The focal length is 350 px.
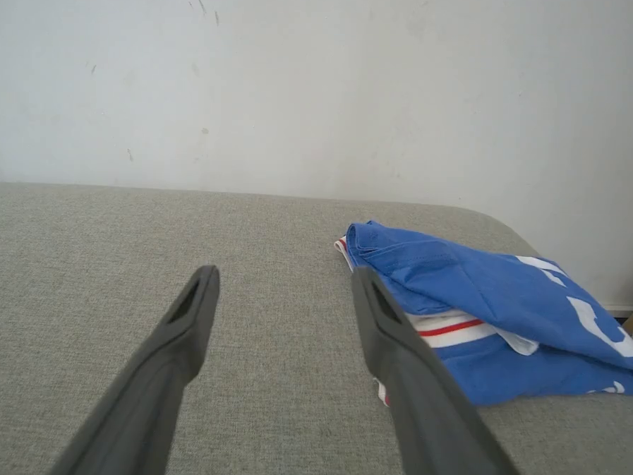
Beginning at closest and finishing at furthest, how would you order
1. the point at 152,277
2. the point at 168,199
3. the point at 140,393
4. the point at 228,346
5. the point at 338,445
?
the point at 140,393 < the point at 338,445 < the point at 228,346 < the point at 152,277 < the point at 168,199

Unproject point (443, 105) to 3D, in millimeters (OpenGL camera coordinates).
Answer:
(191, 200, -536)

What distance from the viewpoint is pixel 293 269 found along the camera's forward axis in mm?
313

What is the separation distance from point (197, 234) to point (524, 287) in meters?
0.29

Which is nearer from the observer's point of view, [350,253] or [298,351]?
[298,351]

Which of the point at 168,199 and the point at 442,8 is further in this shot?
the point at 442,8

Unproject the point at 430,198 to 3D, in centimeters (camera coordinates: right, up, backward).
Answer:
(19.8, 6.8, -62.5)

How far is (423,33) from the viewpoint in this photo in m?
0.48

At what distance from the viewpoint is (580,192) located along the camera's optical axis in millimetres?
634

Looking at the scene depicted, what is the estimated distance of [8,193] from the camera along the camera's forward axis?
0.37 metres

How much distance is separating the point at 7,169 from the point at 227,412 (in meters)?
0.63

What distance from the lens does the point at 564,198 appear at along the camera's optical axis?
2.100ft

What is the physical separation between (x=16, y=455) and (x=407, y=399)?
0.22 meters

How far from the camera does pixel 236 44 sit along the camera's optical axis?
46.8cm

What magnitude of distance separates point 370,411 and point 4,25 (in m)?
0.65

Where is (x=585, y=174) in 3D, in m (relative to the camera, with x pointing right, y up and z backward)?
(0.455, 0.107, -0.615)

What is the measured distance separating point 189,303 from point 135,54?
51.7 cm

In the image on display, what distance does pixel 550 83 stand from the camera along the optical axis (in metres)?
0.53

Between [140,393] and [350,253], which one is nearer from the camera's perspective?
[140,393]

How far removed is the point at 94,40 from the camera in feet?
1.47

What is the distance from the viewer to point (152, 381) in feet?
0.22

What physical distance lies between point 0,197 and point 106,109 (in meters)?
0.21

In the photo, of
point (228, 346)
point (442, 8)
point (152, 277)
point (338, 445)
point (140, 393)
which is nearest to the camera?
point (140, 393)
